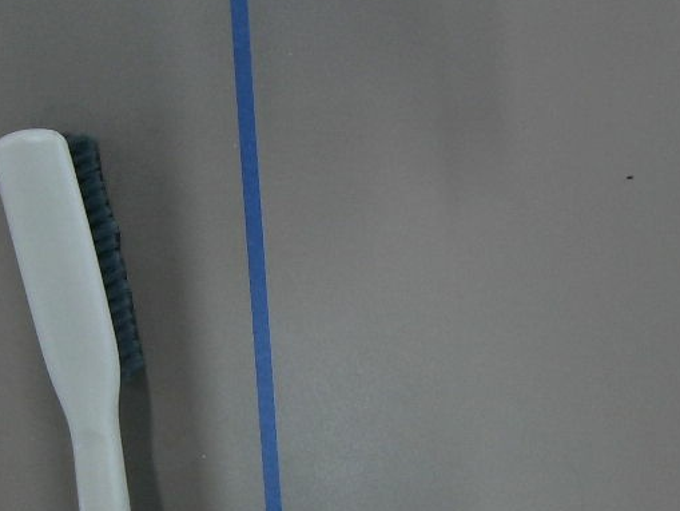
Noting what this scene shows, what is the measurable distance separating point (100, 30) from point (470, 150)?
0.226 m

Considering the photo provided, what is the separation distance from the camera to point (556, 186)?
0.374m

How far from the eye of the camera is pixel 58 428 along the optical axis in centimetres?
38.1

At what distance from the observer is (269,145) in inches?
14.52

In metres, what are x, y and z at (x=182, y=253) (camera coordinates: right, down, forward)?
(-0.094, -0.001, 0.373)

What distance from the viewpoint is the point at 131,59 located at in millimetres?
363

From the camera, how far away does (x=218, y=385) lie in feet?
1.249

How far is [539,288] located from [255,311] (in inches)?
6.89

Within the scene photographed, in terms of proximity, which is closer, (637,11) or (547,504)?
(637,11)

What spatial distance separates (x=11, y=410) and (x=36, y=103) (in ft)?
0.604

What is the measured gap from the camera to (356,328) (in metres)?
0.379

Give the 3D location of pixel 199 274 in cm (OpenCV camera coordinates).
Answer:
(-8.4, 1.2, 37.5)

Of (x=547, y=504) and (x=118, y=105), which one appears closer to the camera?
(x=118, y=105)

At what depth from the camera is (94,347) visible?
32.5 cm

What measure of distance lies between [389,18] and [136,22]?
146 millimetres

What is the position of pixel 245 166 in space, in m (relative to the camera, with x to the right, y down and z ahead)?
(-0.056, -0.053, 0.369)

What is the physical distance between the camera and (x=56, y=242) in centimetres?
32.1

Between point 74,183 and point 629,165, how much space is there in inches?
12.53

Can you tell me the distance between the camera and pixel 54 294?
12.71 inches

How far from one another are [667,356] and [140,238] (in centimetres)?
33.4
